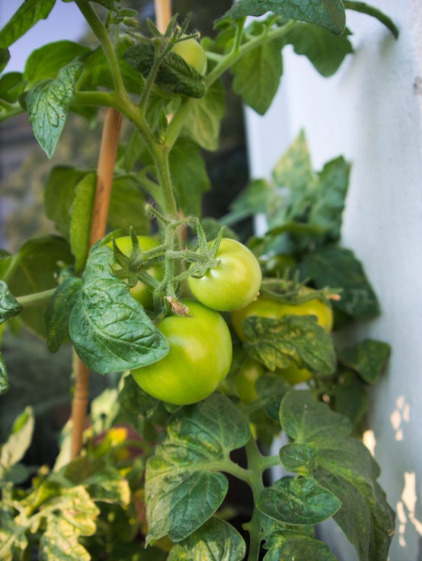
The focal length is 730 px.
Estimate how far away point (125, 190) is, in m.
0.597
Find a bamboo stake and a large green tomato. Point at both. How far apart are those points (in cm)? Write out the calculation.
Bamboo stake: pixel (95, 234), depth ≈ 50.8 cm
Large green tomato: pixel (189, 356), depth ≈ 40.6 cm
Offset across the image ≈ 10.1 cm
Depth offset = 50.8 − 40.6 = 10.2 cm
Total distance = √(offset across the image² + depth offset²) = √(10.1² + 10.2²) = 14.4 cm
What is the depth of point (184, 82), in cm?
44.9
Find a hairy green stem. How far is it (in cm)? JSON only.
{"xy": [35, 297], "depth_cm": 49.0}
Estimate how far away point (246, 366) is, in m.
0.526
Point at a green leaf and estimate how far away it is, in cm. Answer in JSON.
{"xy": [192, 467], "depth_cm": 45.1}
